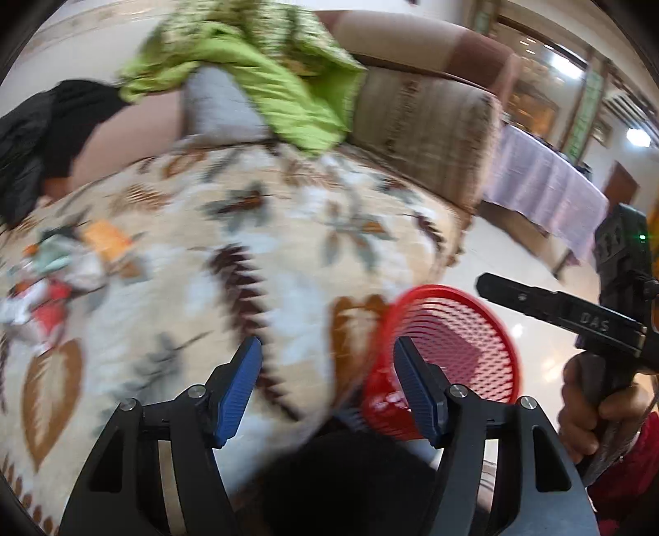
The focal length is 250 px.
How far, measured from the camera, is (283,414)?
199mm

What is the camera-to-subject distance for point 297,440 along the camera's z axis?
192mm

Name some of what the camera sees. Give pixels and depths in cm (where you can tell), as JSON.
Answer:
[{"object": "green quilt", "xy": [255, 70], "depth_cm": 52.0}, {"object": "red mesh basket", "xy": [457, 346]}, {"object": "leaf-patterned blanket", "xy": [255, 264], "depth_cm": 29.8}, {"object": "black jacket", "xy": [37, 136]}, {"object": "cloth-covered table", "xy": [548, 186]}, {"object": "brown armrest", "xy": [424, 132], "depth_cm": 55.2}]

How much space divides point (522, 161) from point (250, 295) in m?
1.866

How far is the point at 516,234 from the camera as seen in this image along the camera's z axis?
1638 millimetres

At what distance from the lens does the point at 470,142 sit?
47.8 centimetres

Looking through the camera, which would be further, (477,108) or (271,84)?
(271,84)

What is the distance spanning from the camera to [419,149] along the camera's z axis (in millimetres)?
576

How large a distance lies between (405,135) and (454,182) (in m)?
0.189

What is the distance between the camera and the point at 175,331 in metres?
0.212

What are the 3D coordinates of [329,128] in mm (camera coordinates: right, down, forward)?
(3, -433, 666)

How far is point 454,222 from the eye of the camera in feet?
1.743

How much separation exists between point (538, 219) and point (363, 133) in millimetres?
1531

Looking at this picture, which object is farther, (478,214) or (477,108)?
(478,214)

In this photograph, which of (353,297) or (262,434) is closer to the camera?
(262,434)

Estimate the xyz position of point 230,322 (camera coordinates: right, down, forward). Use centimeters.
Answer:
(-9.7, 4.7, 23.5)

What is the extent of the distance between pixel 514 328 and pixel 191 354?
1.212 metres

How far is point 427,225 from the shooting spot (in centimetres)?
46.3
